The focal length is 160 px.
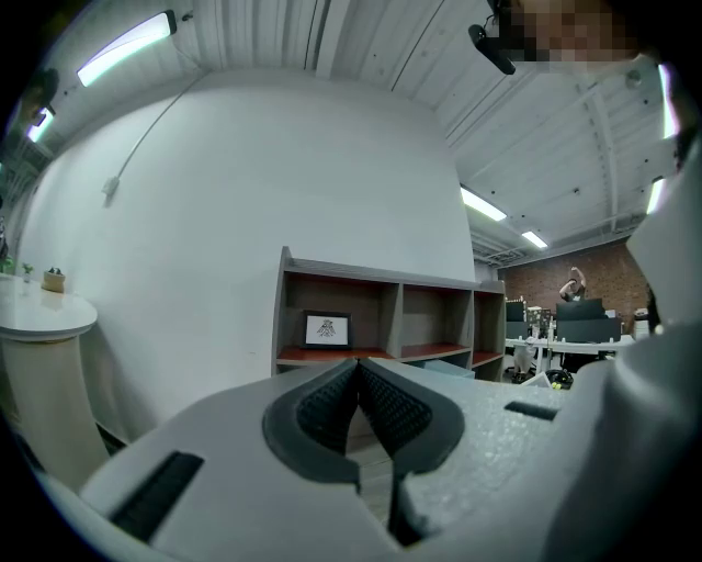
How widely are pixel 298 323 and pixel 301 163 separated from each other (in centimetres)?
59.8

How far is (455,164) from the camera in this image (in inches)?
61.03

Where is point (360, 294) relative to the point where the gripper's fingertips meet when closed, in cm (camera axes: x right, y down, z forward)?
(1.7, -0.2, 43.3)

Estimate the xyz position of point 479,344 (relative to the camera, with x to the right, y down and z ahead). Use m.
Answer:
(0.609, 0.312, 0.649)

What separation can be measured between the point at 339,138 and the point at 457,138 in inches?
59.32

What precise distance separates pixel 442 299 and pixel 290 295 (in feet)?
1.89

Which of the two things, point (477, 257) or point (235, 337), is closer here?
point (235, 337)

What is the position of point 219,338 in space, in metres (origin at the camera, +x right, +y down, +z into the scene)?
(-0.401, 0.180, 0.406)

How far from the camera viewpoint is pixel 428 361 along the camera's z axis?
43.1 cm

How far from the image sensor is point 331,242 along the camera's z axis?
546 millimetres

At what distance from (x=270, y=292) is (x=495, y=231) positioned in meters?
4.26

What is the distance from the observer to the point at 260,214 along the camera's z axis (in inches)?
19.36

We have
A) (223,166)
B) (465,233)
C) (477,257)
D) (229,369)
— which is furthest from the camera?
(477,257)

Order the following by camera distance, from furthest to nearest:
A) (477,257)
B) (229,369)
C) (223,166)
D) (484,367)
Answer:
(477,257), (484,367), (223,166), (229,369)

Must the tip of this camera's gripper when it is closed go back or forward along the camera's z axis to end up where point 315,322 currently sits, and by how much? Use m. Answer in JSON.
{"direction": "forward", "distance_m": 0.361}

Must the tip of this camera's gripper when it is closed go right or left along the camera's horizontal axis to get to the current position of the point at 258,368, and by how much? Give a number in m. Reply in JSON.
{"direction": "left", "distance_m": 0.293}

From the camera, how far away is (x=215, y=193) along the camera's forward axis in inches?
17.85

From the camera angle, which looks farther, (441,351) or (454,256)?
(454,256)

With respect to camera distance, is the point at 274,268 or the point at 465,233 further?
the point at 465,233

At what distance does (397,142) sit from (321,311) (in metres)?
0.94

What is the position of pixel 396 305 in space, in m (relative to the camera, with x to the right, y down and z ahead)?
(0.119, 0.073, 0.440)

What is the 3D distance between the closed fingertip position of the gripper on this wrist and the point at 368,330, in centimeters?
43.9

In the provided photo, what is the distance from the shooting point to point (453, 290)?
527 millimetres

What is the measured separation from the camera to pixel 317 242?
533 mm

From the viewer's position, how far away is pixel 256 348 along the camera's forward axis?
1.423 ft

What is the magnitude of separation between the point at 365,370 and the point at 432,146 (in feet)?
4.14

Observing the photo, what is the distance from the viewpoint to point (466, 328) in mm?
509
